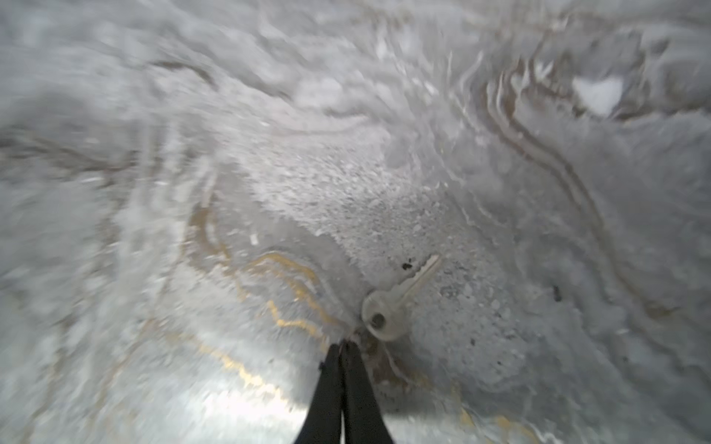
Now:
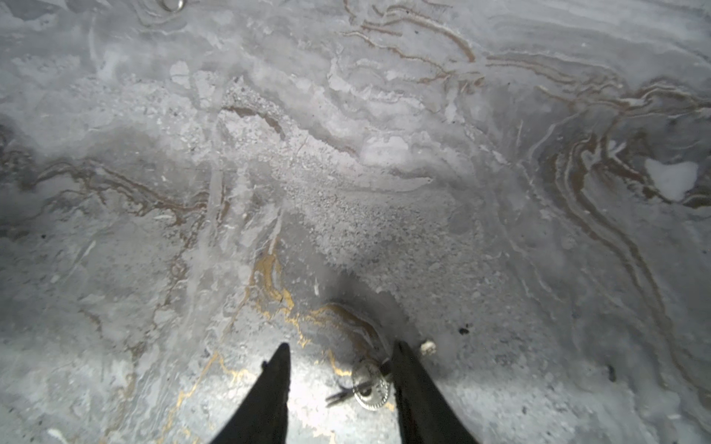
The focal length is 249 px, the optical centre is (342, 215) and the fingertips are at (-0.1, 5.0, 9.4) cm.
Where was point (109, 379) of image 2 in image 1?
[36, 357]
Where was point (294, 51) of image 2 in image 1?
[224, 3]
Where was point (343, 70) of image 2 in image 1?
[273, 17]
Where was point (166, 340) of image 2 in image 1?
[98, 309]
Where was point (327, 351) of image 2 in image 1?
[268, 302]
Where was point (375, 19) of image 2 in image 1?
out of view
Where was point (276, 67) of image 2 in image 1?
[206, 20]
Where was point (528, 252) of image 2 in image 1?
[466, 180]
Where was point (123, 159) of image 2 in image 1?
[48, 124]
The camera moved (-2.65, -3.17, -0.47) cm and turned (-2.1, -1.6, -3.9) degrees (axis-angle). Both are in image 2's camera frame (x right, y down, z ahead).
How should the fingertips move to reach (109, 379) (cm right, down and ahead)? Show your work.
In image 1: (36, 357)
Lens distortion: small
Without the rotation = (36, 357) rotated by (2.1, 1.6, 3.9) degrees = (50, 321)
Parallax in x = 50 - 109 = -59 px
Pixels from centre = 50 - 342 = -292 px
Depth = (focal length · move right - pixels from centre · move ahead) / parallax = (249 · (-2.65) - (-292) · (-0.47)) / (-59) = (-659.85 - 137.24) / (-59) = -797.09 / (-59) = 13.5 cm
Right of the camera ≈ -12.7 cm
Down from the camera ≈ 8.4 cm
Offset = (right, down, depth) - fingertips = (-12.7, 8.4, 13.5) - (-0.1, 5.0, 9.4) = (-12.6, 3.4, 4.1) cm
Between the fingers? no
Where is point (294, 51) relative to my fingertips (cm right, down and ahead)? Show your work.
In image 1: (224, 3)
Lens distortion: small
Without the rotation = (224, 3) rotated by (2.1, 1.6, 3.9) degrees = (244, -18)
Parallax in y = -18 - 51 = -69 px
Pixels from centre = -18 - 215 = -233 px
Depth = (focal length · move down - pixels from centre · move ahead) / parallax = (249 · (-3.17) - (-233) · (-0.47)) / (-69) = (-789.33 - 109.51) / (-69) = -898.84 / (-69) = 13.0 cm
Right of the camera ≈ -2.5 cm
Down from the camera ≈ -8.0 cm
Offset = (right, down, depth) - fingertips = (-2.5, -8.0, 13.0) - (-0.1, 5.0, 9.4) = (-2.4, -13.0, 3.6) cm
Between the fingers? no
